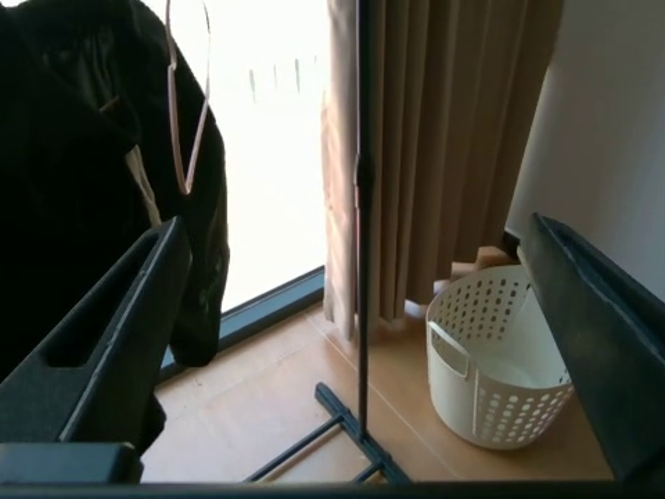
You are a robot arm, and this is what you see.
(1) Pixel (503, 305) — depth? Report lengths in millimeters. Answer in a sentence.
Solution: I'd estimate 1341 mm.
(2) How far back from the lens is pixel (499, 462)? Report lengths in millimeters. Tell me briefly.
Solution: Approximately 1183 mm.
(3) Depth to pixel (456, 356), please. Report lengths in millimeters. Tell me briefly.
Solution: Approximately 1024 mm.
